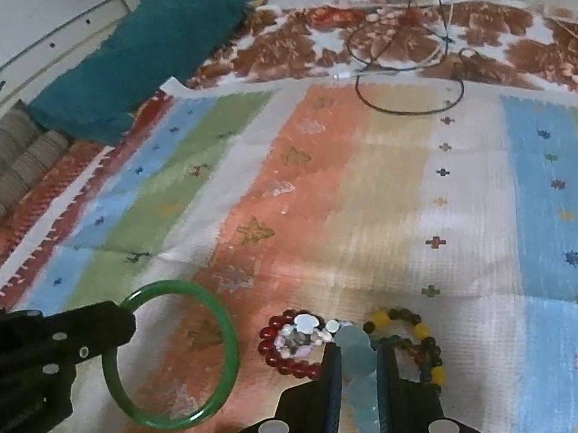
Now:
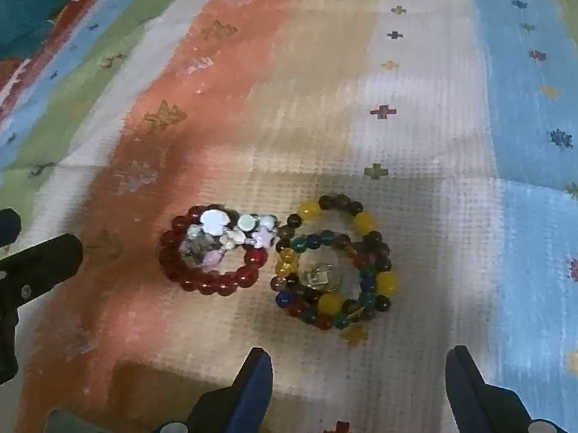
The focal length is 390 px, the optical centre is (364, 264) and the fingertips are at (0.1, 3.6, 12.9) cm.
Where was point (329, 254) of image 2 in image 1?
[396, 353]
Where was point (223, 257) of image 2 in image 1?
[311, 351]
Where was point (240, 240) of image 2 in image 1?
[327, 339]
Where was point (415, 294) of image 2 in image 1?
[458, 384]
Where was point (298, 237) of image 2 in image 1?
[372, 339]
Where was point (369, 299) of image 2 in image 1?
[426, 387]
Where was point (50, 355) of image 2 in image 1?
[153, 412]
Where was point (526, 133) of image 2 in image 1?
[547, 252]
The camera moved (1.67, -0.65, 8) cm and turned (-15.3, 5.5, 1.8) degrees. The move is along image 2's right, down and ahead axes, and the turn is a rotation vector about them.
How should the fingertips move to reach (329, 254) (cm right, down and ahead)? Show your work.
In image 1: (396, 353)
Lens distortion: small
Without the rotation = (396, 353) rotated by (15.3, -5.5, -1.8) degrees = (359, 247)
Parallax in x = 359 - 329 = 30 px
Pixels from centre = 359 - 364 = -5 px
Depth = (focal length × move right - pixels from centre × move ahead) / parallax = (390 × 1.67 - (-5) × 8) / 30 = (651.3 - (-40)) / 30 = 691.3 / 30 = 23.0 cm
Right of the camera = (x - centre x) × depth / focal length = (329 - 364) × 23.0 / 390 = -2.1 cm
Down from the camera = (y - centre y) × depth / focal length = (254 - 264) × 23.0 / 390 = -0.6 cm
Offset = (right, down, depth) - fingertips = (-2.1, -0.6, 23.0) - (0.1, 3.6, 12.9) = (-2.2, -4.2, 10.1) cm
Would the fingertips close on that exact spot? no
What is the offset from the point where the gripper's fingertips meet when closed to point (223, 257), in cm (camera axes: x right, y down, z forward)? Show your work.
In image 1: (311, 351)
Lens distortion: too large to triangulate
Estimated depth ≈ 23.7 cm
Right of the camera ≈ -9.1 cm
Down from the camera ≈ -0.5 cm
Offset = (right, down, depth) - fingertips = (-9.1, -0.5, 23.7) - (0.1, 3.6, 12.9) = (-9.2, -4.1, 10.8) cm
Would the fingertips close on that exact spot? no
